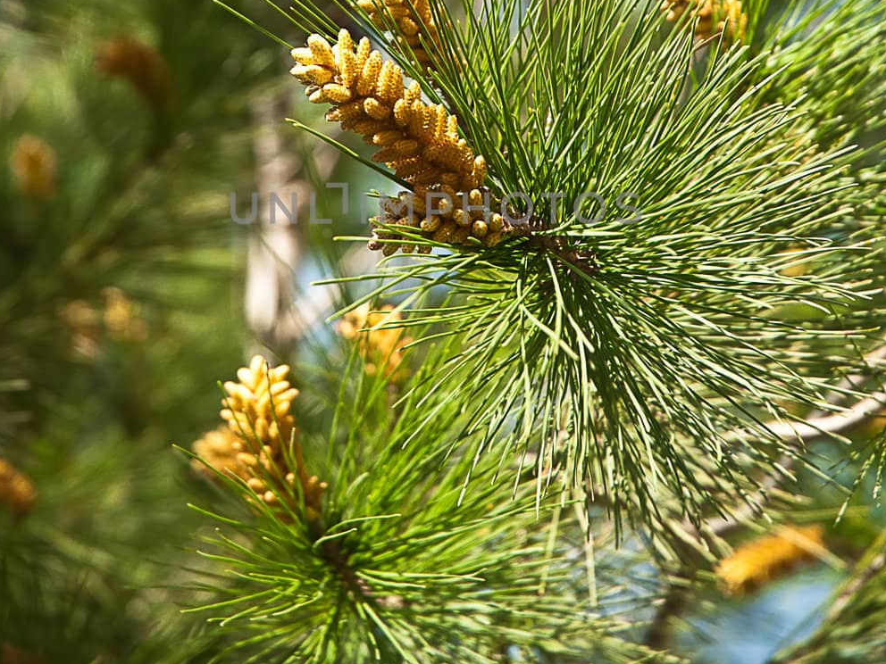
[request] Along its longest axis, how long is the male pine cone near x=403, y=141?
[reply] It measures roughly 60 millimeters.
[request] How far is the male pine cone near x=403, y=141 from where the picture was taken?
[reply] Roughly 361 millimeters from the viewpoint.
